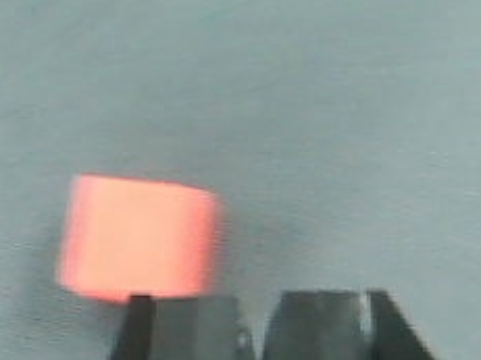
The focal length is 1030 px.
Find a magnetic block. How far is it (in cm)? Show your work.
Pixel: (138, 238)
Edges: (66, 234), (213, 249)
Apparent span = sqrt((213 - 66)^2 + (249 - 234)^2) = 148 px
True span ≈ 4.9 cm
Distance = focal length * true span / apparent span = 1030 * 4.9 / 148 = 34.1 cm
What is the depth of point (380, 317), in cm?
10.7
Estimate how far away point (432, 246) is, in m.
0.34
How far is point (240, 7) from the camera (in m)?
0.38
